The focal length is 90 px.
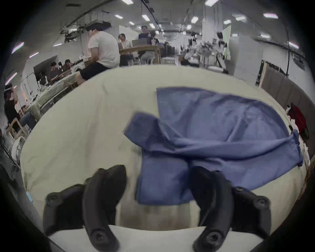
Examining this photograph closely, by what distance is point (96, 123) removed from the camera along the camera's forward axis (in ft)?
0.631

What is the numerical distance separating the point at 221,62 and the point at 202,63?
3.379 feet

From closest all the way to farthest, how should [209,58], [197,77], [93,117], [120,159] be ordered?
[120,159] → [93,117] → [197,77] → [209,58]

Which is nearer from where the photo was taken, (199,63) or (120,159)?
(120,159)

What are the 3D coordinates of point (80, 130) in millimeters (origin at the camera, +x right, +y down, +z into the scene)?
(-188, 11, 176)

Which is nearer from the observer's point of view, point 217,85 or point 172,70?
point 217,85

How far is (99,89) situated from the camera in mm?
373

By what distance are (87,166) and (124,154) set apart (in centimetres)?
6.9

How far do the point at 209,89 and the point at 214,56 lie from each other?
3114mm

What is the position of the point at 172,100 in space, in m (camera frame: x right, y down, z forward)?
(0.037, -0.066, 0.234)

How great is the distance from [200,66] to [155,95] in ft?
12.451

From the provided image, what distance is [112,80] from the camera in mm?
467

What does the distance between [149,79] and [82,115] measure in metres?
0.329

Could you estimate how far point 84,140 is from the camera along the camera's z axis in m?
0.156

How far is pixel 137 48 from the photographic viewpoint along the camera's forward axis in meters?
1.235

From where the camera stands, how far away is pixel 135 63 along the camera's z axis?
2.331 meters

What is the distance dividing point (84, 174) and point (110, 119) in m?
0.133

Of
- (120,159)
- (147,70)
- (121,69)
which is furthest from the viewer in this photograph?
(121,69)

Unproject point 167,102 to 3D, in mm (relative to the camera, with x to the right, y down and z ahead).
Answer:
(25, -61, 230)

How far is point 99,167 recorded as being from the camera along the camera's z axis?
118mm

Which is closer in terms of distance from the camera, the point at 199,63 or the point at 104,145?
the point at 104,145

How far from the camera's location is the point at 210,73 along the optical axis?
0.593 m

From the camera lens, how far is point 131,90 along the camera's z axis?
0.319m
